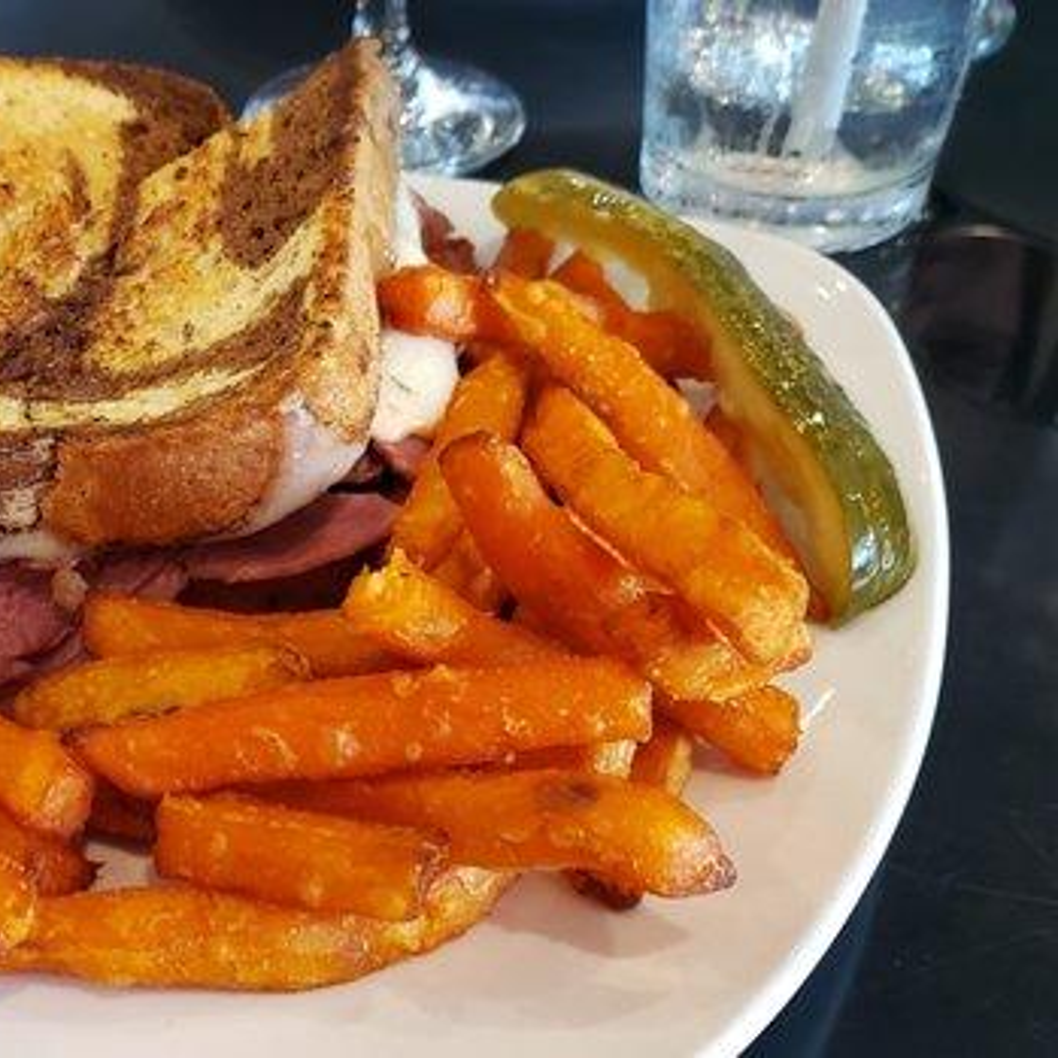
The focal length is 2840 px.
Tell me the distance from the camera to the pickle spear at 753,383. In millimeters, please. 458 mm
The sweet potato fry at 371,726, length end to end in millimeters? 80 mm
Looking at this photo, what's the depth of the sweet potato fry at 371,726 in millimeters? 403 mm
How wide is the sweet potato fry at 371,726 where the fingers would close on it in millimeters? 14 mm
So how far is the pickle spear at 753,383 from the sweet potato fry at 371,726 in millimeters? 100 mm
